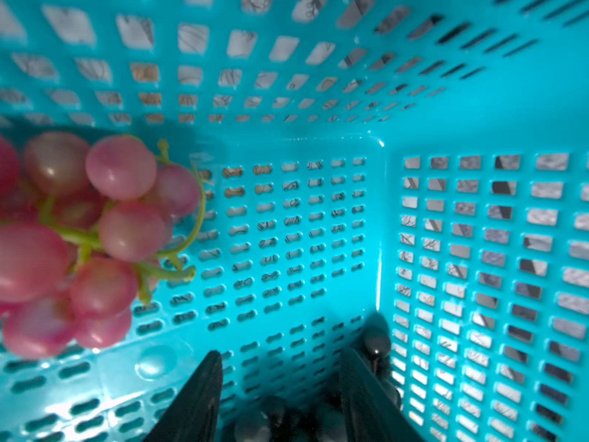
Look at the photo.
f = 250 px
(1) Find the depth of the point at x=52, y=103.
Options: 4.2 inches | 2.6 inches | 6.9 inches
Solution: 2.6 inches
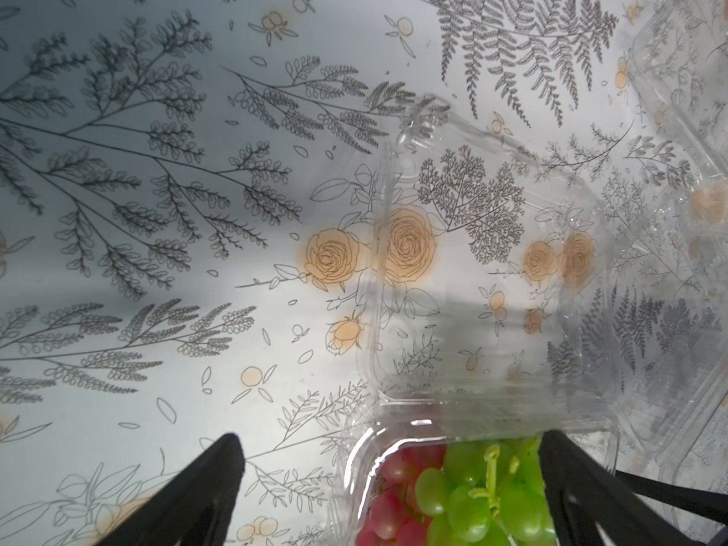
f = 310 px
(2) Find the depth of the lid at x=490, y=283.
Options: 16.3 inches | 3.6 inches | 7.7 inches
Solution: 7.7 inches
